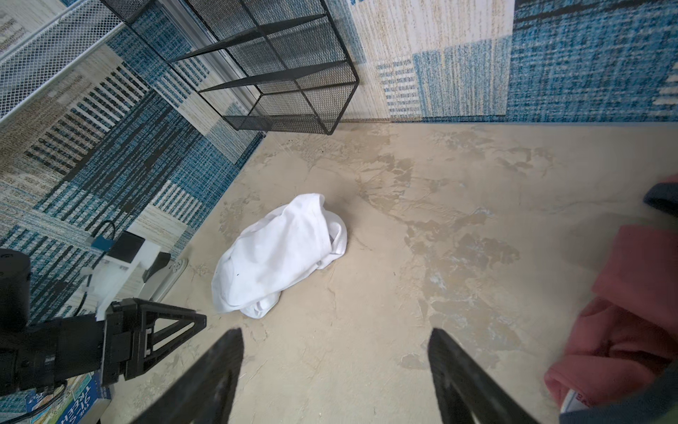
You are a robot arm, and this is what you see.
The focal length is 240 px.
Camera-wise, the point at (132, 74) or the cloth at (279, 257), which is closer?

cloth at (279, 257)

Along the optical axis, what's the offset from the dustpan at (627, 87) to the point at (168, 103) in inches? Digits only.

Not found.

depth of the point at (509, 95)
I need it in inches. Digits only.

13.6

